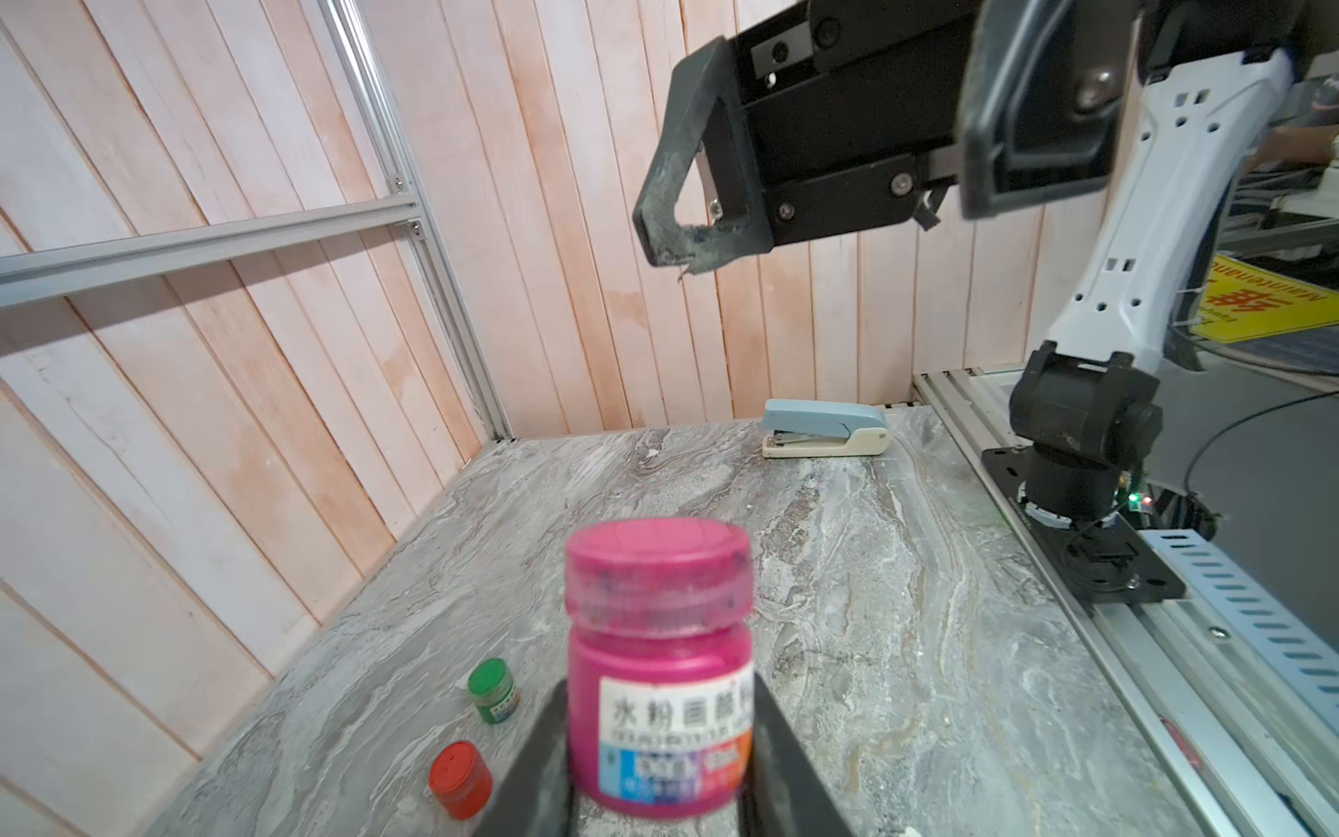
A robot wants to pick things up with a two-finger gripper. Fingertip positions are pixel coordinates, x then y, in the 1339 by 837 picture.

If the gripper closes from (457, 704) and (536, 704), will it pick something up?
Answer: Yes

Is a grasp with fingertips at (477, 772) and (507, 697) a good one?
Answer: No

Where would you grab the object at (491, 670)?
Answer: [[469, 724], [527, 675]]

